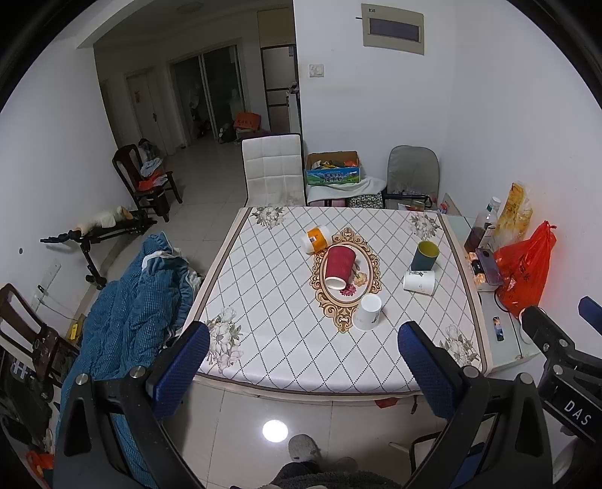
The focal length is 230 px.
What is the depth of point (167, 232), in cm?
217.2
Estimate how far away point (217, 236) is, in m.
2.059
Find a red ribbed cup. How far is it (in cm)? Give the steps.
Location: (339, 266)
Edge pixels: (335, 289), (343, 245)
Size in pixels = sqrt((343 - 335)**2 + (289 - 245)**2) = 45 px
Real size ~ 13.4 cm
Depth = focal length * real size / size in pixels = 230 * 13.4 / 45 = 68.5 cm
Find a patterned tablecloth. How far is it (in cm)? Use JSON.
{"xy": [271, 339], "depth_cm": 58.3}
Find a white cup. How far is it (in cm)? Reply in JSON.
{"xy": [367, 312], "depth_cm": 53.0}
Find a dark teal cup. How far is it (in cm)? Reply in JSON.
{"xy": [424, 256], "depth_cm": 61.3}
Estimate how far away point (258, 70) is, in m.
3.077
